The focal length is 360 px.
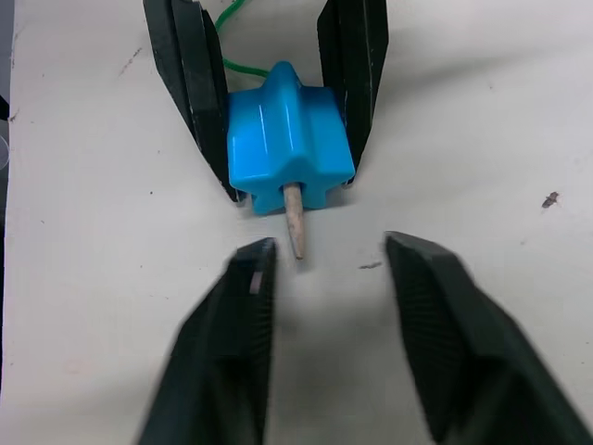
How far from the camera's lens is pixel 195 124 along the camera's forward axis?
9.6 cm

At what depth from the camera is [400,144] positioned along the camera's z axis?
119 millimetres

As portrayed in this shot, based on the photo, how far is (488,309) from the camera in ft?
0.211

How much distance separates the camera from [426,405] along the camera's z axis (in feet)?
0.228

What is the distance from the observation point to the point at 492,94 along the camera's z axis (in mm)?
128

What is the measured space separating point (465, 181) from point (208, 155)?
0.079 m

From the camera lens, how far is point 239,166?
9.2 centimetres

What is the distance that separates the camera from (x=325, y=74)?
0.361 ft

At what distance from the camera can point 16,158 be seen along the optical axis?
0.119 metres

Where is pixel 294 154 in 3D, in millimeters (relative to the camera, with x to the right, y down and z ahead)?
(-1, -16, 87)

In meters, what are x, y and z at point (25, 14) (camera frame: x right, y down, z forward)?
(-0.111, -0.084, 0.147)

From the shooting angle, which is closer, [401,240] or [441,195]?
[401,240]

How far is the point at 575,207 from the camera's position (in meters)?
0.111

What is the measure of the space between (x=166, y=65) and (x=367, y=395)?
0.095 metres

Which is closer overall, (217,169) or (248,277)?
(248,277)

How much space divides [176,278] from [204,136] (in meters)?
0.040

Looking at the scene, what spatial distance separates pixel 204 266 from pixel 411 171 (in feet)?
0.230

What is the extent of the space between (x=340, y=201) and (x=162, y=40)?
0.215 ft

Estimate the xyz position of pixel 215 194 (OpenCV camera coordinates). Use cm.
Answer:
(-2.5, -0.8, 11.3)

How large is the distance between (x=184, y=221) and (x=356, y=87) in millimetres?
63
